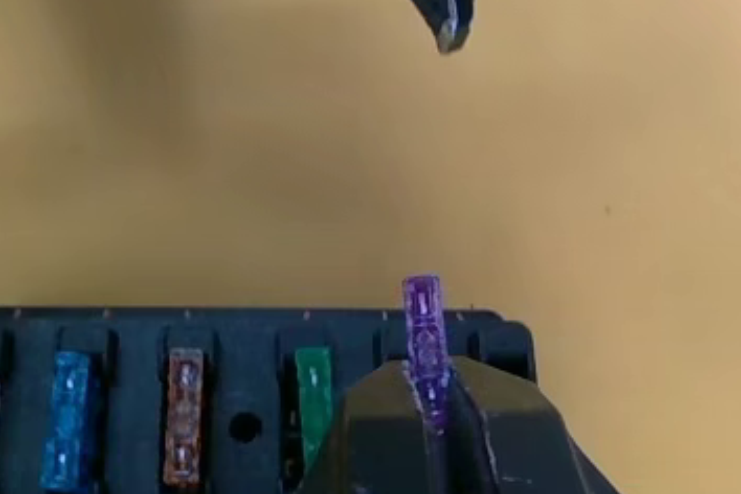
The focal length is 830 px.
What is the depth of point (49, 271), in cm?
15.3
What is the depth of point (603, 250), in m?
0.168
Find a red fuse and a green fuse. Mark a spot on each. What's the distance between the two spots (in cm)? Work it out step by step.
Red fuse: at (185, 373), depth ≈ 12.6 cm
Green fuse: at (310, 361), depth ≈ 12.9 cm
Offset across the image ≈ 1.9 cm
Depth offset = 12.9 − 12.6 = 0.3 cm
Straight-line distance = √(offset across the image² + depth offset²) = √(1.9² + 0.3²) = 1.9 cm
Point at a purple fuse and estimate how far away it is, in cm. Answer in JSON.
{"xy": [423, 300], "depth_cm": 11.2}
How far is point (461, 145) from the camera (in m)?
0.172
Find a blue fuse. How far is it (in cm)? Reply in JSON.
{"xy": [74, 402], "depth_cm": 12.0}
